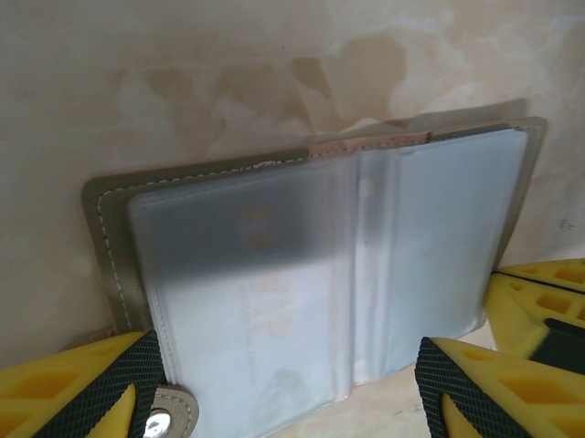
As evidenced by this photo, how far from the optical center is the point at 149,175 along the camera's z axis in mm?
87

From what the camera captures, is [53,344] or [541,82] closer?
[53,344]

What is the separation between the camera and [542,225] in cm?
17.9

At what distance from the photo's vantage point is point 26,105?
7.2 centimetres

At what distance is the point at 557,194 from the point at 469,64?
99mm

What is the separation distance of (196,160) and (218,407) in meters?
0.077

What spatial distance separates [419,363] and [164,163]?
8.3 cm

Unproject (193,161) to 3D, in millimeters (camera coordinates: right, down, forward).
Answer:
(-24, -15, 91)

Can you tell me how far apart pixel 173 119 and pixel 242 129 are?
18mm

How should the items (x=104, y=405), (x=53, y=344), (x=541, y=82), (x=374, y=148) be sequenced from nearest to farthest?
(x=104, y=405)
(x=53, y=344)
(x=374, y=148)
(x=541, y=82)

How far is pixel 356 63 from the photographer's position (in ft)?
0.333

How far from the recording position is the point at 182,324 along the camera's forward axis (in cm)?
9.7

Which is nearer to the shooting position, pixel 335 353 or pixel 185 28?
pixel 185 28

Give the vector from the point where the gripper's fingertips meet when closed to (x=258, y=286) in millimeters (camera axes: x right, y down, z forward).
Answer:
(-9, -16, 9)

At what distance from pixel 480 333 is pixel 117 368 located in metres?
0.180

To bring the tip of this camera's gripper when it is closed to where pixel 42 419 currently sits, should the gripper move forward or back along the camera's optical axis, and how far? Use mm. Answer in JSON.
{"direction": "back", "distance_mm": 39}

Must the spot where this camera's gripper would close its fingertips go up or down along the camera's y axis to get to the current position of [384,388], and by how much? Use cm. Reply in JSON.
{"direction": "down", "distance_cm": 4.2}

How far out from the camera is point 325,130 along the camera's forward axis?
0.105 m

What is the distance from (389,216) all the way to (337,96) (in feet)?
0.135

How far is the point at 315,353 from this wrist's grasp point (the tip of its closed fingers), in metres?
0.032

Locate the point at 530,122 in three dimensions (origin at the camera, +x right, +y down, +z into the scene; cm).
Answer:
(10.1, -4.1, 14.7)

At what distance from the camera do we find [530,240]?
17.9cm

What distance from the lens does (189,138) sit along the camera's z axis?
0.088 m

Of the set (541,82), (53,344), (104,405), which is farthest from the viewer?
(541,82)

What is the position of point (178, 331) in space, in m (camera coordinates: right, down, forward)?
(-0.029, 0.030, 0.097)

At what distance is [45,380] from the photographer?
0.071m

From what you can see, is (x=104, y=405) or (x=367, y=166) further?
(x=367, y=166)
